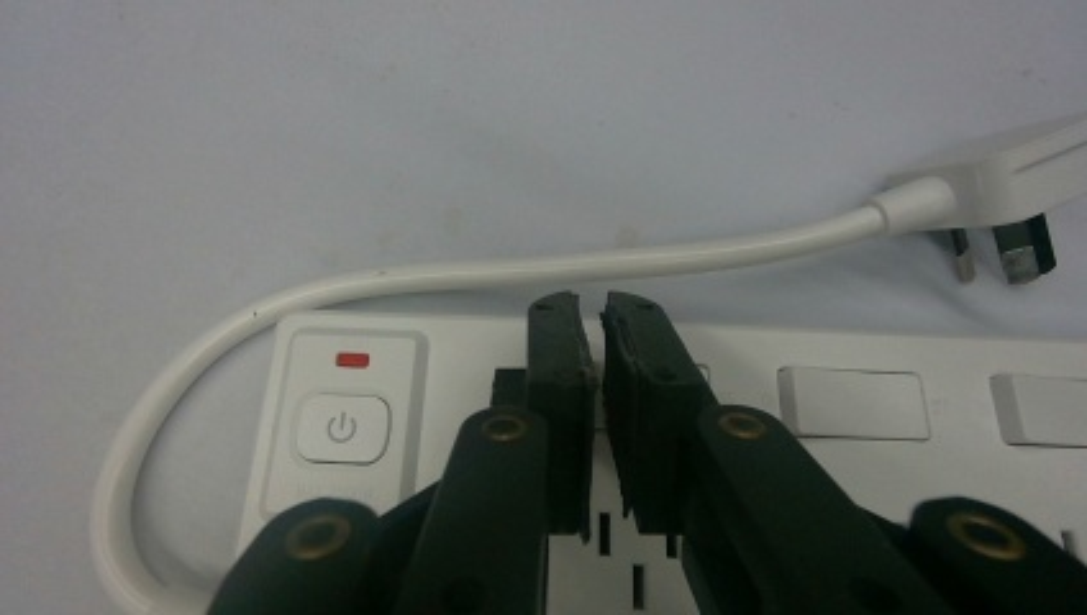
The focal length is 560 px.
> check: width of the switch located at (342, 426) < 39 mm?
yes
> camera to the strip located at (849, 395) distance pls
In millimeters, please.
That's 113 mm.
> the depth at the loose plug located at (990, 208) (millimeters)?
Around 123 mm.
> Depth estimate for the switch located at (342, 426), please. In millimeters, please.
Somewhere near 110 mm.
